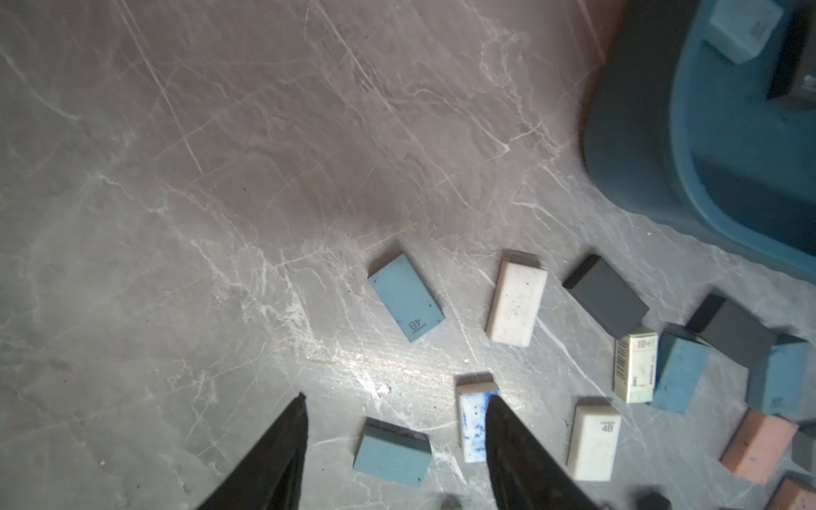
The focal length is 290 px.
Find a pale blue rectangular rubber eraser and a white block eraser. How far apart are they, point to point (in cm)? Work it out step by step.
Pale blue rectangular rubber eraser: pixel (684, 355), depth ≈ 17.2 cm
White block eraser: pixel (522, 280), depth ≈ 16.1 cm
Difference in the image plane ≈ 11.1 cm
Depth difference = 17.2 - 16.1 = 1.1 cm
Straight-line distance = √(difference in the image plane² + depth difference²) = √(11.1² + 1.1²) = 11.2 cm
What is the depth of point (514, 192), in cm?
16.3
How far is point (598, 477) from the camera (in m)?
0.183
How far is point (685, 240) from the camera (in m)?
0.171
